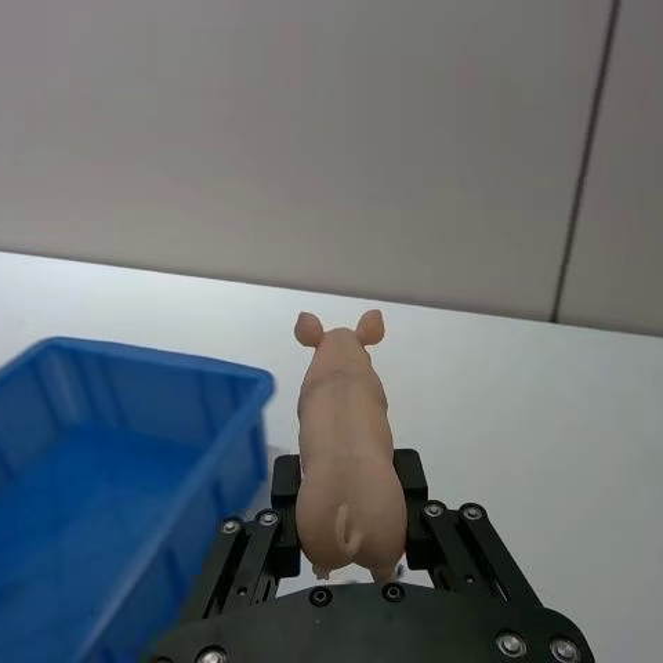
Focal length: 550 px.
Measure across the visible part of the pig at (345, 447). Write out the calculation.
Real size ~ 2.7 cm
Endpoints: (300, 449), (393, 445)
Size in the image = sqrt((393 - 300)**2 + (449 - 445)**2) = 93 px
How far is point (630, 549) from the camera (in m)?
0.30
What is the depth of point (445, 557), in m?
0.13
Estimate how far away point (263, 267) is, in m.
0.58
